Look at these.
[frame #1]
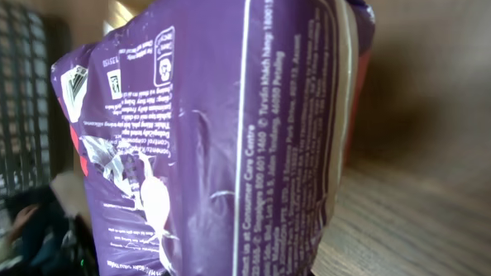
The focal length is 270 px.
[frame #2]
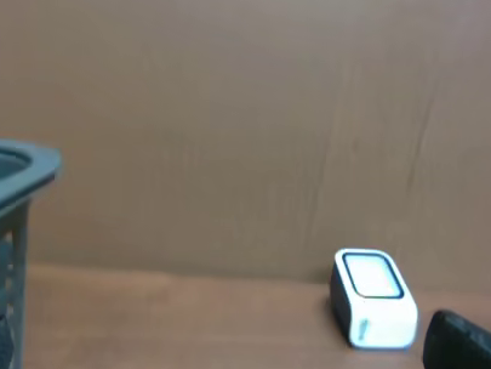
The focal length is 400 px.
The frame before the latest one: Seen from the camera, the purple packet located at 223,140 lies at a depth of 5.6 centimeters.
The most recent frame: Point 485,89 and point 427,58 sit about 10.2 centimeters from each other.
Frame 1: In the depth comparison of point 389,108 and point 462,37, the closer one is point 462,37.
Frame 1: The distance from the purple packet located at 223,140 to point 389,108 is 12.8 centimeters.
